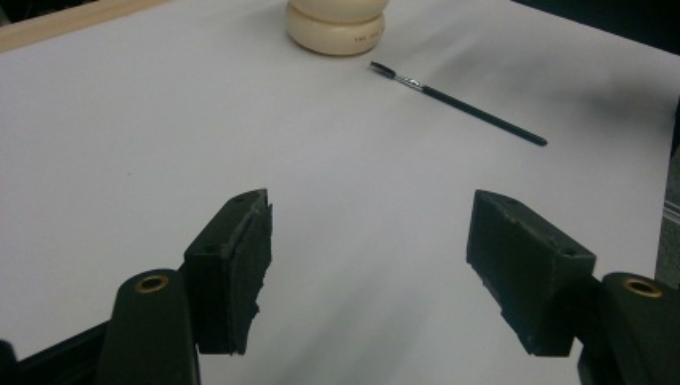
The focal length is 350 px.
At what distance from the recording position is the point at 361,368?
0.164m

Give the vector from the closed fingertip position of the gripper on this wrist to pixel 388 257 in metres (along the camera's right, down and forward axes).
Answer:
(0.019, 0.032, 0.092)

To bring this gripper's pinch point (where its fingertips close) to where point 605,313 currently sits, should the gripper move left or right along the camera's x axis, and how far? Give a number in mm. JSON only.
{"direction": "right", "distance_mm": 37}

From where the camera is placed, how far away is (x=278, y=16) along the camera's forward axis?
38.3 centimetres

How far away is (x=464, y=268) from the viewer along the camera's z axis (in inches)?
8.06

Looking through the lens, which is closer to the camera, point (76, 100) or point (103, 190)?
point (103, 190)

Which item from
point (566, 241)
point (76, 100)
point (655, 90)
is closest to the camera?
point (566, 241)

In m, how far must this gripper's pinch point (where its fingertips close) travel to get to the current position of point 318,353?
0.092

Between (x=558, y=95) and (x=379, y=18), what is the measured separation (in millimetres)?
192

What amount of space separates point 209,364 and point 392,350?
87 mm

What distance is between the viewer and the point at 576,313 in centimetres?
7.0

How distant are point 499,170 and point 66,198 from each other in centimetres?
29.2

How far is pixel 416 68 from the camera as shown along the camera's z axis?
344mm

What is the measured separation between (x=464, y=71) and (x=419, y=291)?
250mm

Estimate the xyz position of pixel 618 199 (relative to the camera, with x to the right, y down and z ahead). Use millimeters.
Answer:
(208, 6, 255)

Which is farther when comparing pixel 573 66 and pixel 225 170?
pixel 573 66

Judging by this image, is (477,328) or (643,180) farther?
(643,180)

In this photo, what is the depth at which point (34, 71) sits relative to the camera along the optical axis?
0.930 ft

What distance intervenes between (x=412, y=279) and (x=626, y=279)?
0.136 m

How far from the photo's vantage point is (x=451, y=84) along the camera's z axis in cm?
33.2

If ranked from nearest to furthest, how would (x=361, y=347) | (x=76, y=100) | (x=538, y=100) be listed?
(x=361, y=347) → (x=76, y=100) → (x=538, y=100)

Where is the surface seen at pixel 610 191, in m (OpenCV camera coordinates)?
(0.206, 0.000, 0.260)

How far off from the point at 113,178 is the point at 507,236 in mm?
232

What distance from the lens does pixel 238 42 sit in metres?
0.341

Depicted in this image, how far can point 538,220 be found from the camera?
82 mm

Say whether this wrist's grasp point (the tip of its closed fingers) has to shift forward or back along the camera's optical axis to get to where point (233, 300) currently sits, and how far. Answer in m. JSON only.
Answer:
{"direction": "back", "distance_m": 0.041}

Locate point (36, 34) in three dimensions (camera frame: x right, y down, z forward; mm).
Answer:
(-307, -160, 351)
